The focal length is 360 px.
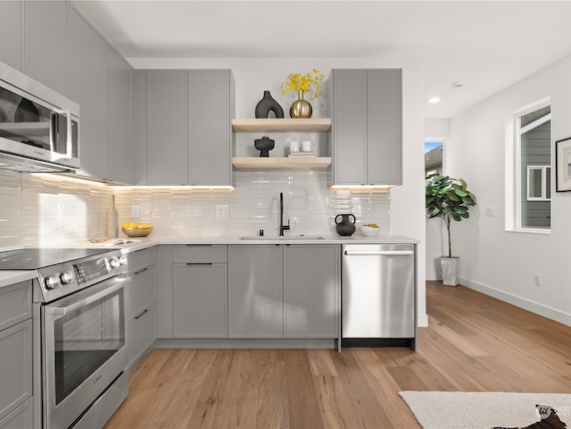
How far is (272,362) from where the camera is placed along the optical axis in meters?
2.86

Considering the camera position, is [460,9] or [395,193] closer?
[460,9]

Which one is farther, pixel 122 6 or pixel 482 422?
pixel 122 6

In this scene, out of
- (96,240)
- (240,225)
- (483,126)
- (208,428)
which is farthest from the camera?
(483,126)

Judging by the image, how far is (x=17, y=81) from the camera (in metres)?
1.81

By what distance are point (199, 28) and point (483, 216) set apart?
4470 millimetres

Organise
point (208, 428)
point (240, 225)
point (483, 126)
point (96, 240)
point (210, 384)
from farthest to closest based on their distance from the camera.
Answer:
point (483, 126) > point (240, 225) > point (96, 240) > point (210, 384) > point (208, 428)

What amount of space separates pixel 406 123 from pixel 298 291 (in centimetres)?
205

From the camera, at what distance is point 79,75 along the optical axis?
252 cm

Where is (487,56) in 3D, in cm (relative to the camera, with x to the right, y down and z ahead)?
(205, -161, 370)

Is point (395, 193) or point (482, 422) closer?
point (482, 422)

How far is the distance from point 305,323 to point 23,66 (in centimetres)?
258

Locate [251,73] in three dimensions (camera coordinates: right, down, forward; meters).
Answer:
(-0.35, -1.44, 3.75)

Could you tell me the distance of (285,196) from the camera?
12.2 feet

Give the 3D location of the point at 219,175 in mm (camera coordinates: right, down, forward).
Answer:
(-611, -362, 3375)

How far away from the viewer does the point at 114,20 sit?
302 cm

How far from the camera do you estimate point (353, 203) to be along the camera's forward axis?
3.73m

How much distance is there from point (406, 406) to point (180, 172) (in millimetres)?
2589

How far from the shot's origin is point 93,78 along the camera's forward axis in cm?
270

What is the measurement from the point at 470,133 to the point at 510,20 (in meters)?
2.72

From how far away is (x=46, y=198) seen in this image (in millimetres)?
2662

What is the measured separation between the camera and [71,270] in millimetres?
1713

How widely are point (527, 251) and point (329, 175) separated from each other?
2.66 metres
